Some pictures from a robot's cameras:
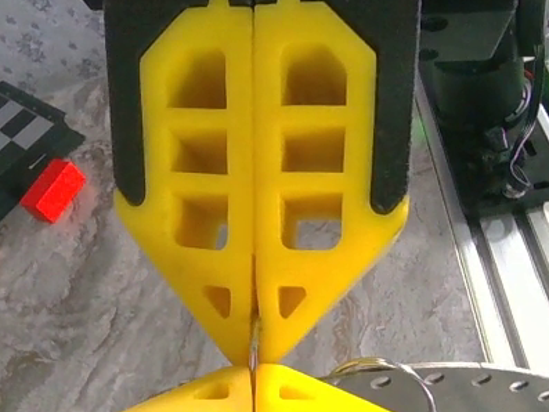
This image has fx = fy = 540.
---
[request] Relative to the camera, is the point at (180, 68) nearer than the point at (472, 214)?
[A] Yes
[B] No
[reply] A
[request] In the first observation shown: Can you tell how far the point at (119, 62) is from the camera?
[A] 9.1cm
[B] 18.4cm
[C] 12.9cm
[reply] A
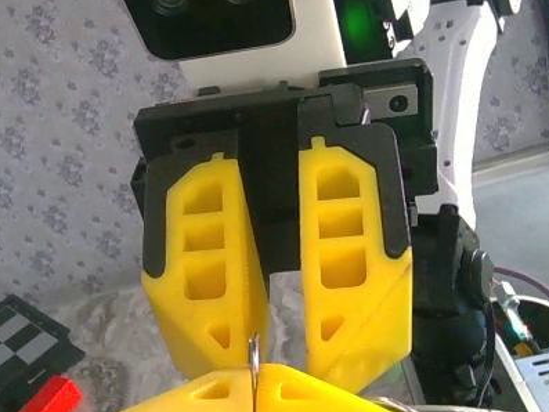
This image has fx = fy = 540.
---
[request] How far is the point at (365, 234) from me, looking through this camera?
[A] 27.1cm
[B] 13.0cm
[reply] B
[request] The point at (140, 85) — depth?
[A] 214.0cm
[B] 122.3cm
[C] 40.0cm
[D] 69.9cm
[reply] D
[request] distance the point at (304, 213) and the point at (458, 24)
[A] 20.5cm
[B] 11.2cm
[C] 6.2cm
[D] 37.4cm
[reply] D
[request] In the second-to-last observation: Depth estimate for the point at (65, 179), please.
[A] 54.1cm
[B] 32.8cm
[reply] A
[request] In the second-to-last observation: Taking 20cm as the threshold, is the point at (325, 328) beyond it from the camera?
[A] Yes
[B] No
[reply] A
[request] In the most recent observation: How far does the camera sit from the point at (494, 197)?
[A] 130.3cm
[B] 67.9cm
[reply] B
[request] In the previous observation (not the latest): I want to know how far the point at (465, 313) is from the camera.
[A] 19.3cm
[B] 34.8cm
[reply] B
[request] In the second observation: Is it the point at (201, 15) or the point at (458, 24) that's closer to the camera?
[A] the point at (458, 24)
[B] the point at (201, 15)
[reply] B
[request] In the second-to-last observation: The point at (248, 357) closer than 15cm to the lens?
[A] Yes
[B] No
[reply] A
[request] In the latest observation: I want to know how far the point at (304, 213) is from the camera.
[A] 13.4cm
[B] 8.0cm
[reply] A
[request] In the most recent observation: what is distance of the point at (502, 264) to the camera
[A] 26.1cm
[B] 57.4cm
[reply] B
